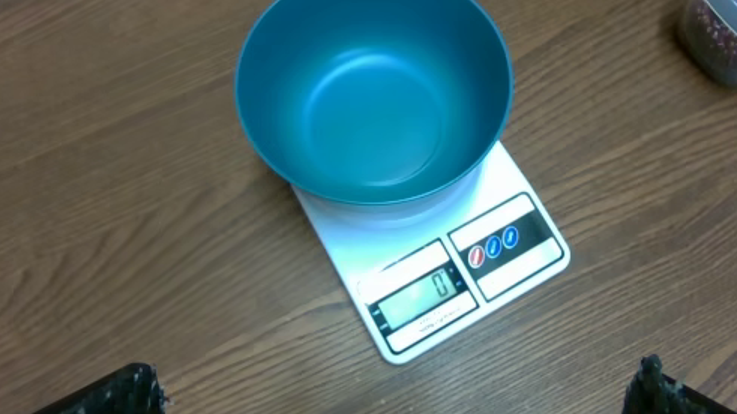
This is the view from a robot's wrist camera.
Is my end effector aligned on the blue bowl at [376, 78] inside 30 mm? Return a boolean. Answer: True
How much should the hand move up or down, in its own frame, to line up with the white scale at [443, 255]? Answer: It's 101 mm down in the gripper's frame.
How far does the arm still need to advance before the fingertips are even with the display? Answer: Still 209 mm.
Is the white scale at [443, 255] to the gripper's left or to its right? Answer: For the white scale, it's right.
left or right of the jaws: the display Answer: Right, that's it.
